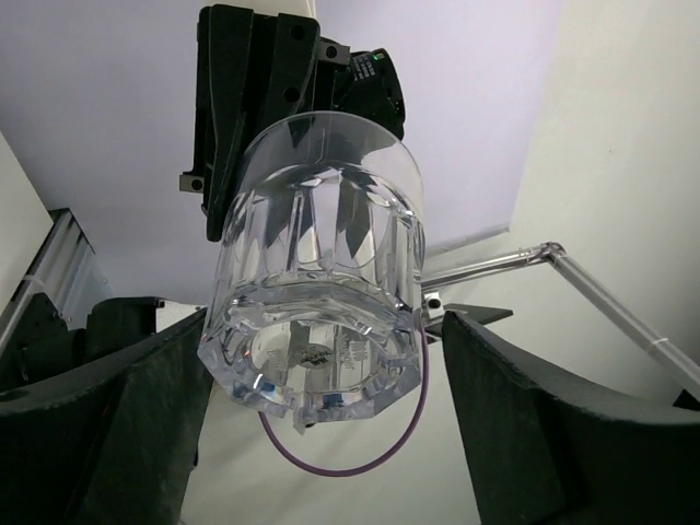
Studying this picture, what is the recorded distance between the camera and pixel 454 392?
5.25 inches

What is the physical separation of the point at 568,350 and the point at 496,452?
1.597 metres

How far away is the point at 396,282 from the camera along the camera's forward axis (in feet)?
0.397

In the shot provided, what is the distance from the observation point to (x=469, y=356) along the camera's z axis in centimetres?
11.6

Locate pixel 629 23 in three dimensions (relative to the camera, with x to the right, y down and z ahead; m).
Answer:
(0.546, -0.470, 0.824)

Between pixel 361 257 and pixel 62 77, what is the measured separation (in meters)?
0.634

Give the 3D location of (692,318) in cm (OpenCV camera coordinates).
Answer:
(133.0, 20.7, 163.4)

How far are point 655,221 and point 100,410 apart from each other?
4.858 ft

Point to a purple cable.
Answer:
(338,473)

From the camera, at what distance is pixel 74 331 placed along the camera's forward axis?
18.47 inches

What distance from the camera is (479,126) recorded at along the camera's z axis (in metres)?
0.825

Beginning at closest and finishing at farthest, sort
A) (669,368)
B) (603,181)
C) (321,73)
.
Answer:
(321,73) → (669,368) → (603,181)

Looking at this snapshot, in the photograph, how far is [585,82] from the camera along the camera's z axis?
0.876m

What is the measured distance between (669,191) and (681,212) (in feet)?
0.400

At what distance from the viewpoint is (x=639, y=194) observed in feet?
3.709

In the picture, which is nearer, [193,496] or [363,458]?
[193,496]

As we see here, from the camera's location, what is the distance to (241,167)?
177 mm

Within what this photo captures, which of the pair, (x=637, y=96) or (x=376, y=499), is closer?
(x=637, y=96)
